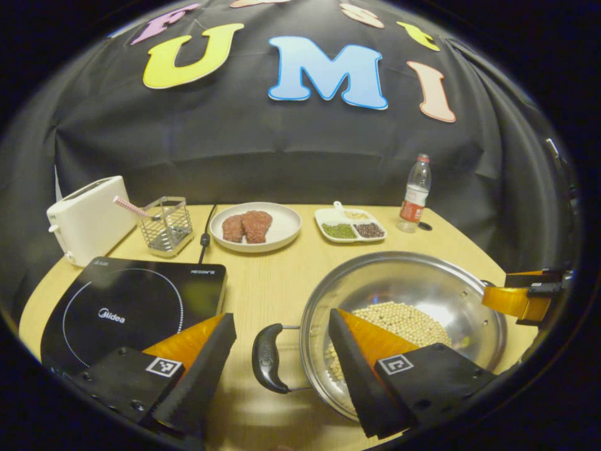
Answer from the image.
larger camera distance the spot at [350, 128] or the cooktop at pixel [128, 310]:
The spot at [350, 128]
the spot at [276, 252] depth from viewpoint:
40.3 cm
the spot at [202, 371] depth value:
6.4 cm
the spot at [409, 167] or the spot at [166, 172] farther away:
The spot at [409, 167]
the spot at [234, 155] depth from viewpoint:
52.9 cm
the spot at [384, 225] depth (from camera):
53.2 cm
